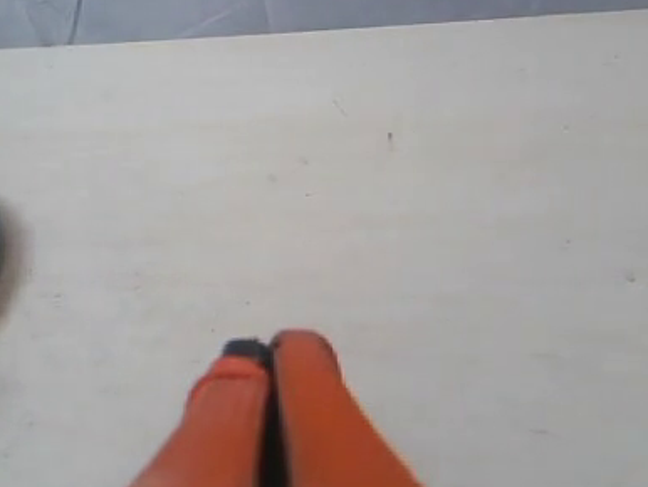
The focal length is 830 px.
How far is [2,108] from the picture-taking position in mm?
636

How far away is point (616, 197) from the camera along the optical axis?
444 mm

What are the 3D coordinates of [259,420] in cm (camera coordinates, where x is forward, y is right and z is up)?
(9.2, -0.7, -1.9)

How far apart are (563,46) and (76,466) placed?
43.0cm

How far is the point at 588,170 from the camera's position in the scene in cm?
46.6

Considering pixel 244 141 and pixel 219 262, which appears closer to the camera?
pixel 219 262

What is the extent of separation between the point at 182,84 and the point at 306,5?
0.721ft

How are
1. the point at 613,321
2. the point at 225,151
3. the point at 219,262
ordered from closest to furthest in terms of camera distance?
the point at 613,321 → the point at 219,262 → the point at 225,151

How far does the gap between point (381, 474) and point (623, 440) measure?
0.891ft

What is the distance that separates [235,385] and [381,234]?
13.74 inches

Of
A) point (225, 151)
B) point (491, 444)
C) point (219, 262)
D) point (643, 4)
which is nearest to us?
point (491, 444)

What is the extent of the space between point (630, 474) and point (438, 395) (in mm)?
76

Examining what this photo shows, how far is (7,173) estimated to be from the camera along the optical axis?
0.55 meters

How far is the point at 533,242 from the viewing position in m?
0.42

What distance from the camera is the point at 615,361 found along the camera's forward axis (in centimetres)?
35.7

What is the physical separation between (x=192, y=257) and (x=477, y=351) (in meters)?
0.16

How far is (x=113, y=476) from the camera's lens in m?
0.34

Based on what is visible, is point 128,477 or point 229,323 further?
point 229,323

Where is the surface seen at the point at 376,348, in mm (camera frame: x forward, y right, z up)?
(380, 24, -47)

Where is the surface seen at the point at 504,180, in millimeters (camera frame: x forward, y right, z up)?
(469, 101, 36)

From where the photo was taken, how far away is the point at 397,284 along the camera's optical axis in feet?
1.35

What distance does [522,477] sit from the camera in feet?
1.05

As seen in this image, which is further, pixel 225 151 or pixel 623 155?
pixel 225 151
